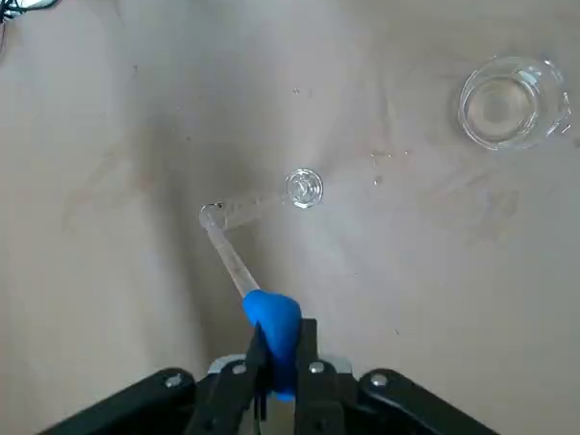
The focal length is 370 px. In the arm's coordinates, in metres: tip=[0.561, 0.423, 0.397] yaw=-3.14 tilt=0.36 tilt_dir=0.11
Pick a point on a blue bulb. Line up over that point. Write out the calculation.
Blue bulb: pixel (271, 318)
Going straight down, the gripper lands at: (402, 203)
Error right in the image ≈ 0.001 m
Error up in the image ≈ 0.016 m, after correcting for the viewing angle (in raw pixels, the point is below the landing spot)
Image right, in the arm's axes = (cos(yaw), sin(yaw)) = (cos(-3.14), sin(-3.14)) = (-1.000, -0.002)
Image up, in the arm's axes = (-sin(yaw), cos(yaw)) = (0.002, -1.000)
Move = error right * image right + error up * image up = 0.001 * (-1.000, -0.002) + 0.016 * (0.002, -1.000) = (-0.001, -0.016) m
Goal = tip + move = (0.561, 0.423) + (-0.001, -0.016) = (0.560, 0.407) m
Length of the move = sqrt((-0.001)^2 + (-0.016)^2) = 0.016 m
Lined up to begin with (within 0.02 m)? 0.016 < 0.02, so yes
